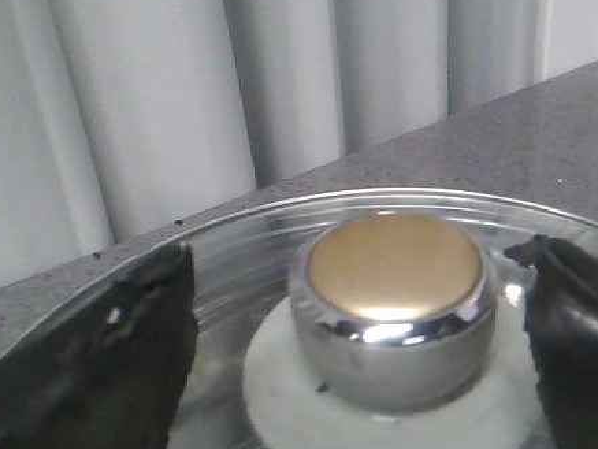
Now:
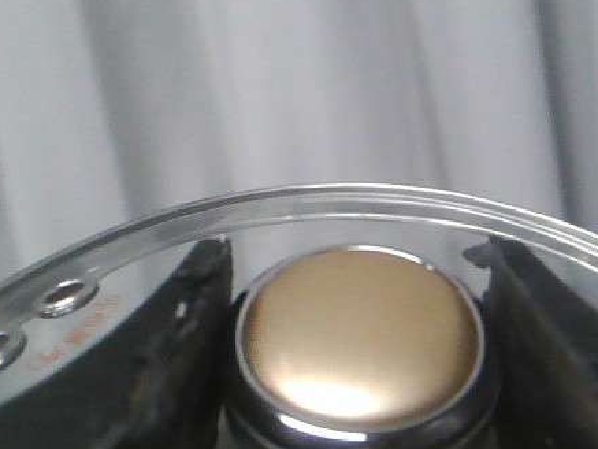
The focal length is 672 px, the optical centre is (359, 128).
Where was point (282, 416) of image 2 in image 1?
moved
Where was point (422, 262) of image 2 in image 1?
moved
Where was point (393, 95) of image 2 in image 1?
out of view
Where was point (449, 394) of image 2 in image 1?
moved
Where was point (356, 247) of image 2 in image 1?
moved
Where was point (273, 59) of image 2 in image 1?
out of view
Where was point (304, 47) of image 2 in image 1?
out of view
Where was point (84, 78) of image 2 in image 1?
out of view
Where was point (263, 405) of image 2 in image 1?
moved
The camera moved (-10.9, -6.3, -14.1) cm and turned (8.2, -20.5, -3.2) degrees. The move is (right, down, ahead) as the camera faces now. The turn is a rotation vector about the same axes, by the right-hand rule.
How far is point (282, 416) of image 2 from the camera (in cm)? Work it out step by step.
Match in image 1: it moved, so can't triangulate
Depth ≈ 9.1 cm
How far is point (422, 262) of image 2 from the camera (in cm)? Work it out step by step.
Match in image 1: it moved, so can't triangulate
Depth ≈ 11.8 cm
